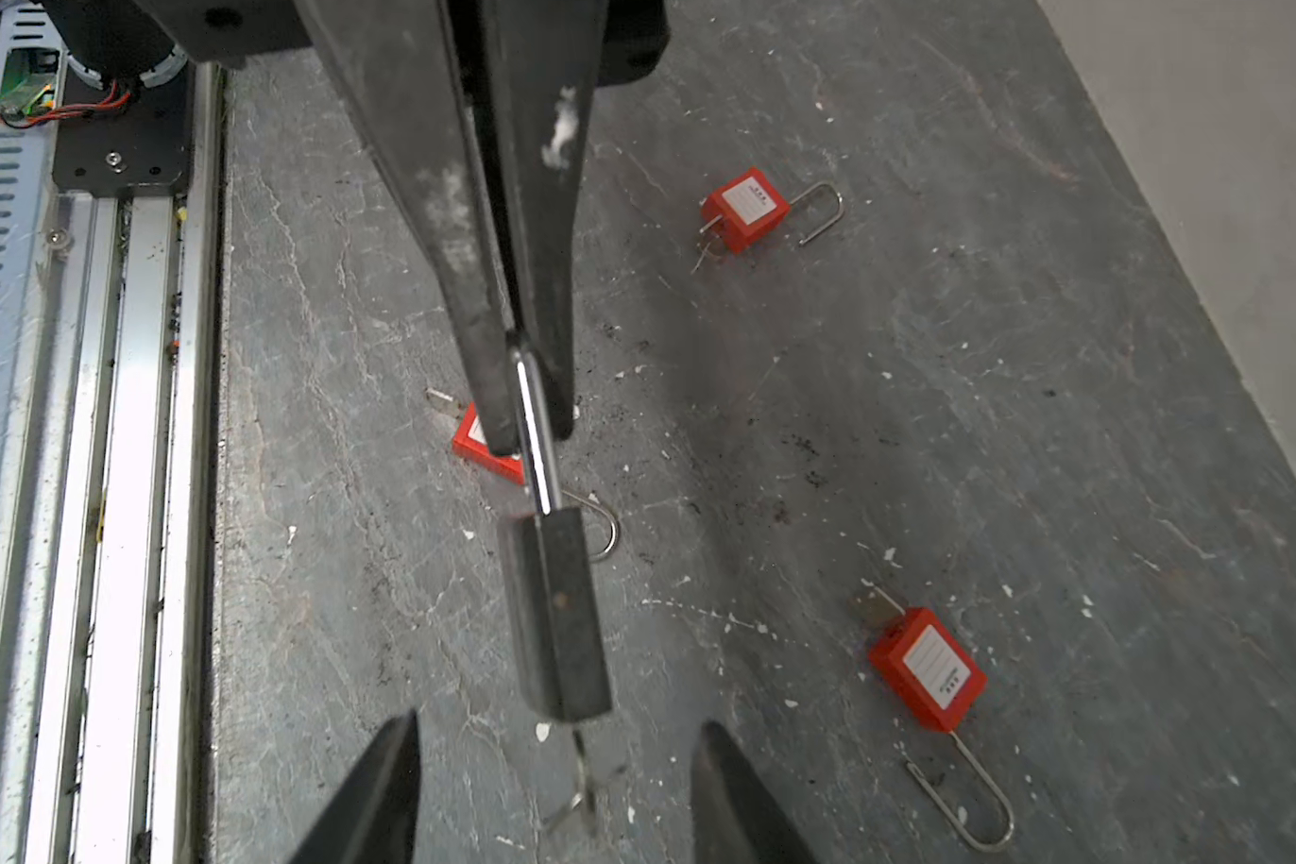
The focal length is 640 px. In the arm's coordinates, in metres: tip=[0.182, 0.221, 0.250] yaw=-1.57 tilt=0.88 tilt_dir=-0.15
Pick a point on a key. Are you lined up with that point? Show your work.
Key: at (579, 762)
Where the gripper would land if lowered straight down: (458, 696)
Gap right in the picture ≈ 0.060 m
Gap up in the picture ≈ -0.028 m
Picture right, in the arm's axes = (cos(yaw), sin(yaw)) = (cos(-1.57), sin(-1.57)) = (0.001, -1.000)
Picture up, in the arm's axes = (-sin(yaw), cos(yaw)) = (1.000, 0.001)
Move = gap right · picture right + gap up · picture up = 0.060 · (0.001, -1.000) + (-0.028) · (1.000, 0.001) = (-0.028, -0.060) m
Goal = tip + move = (0.182, 0.221) + (-0.028, -0.060) = (0.154, 0.161) m
Length of the move = √((-0.028)² + (-0.060)²) = 0.066 m
Lined up (within 0.02 m)? 0.066 ≥ 0.02, so no
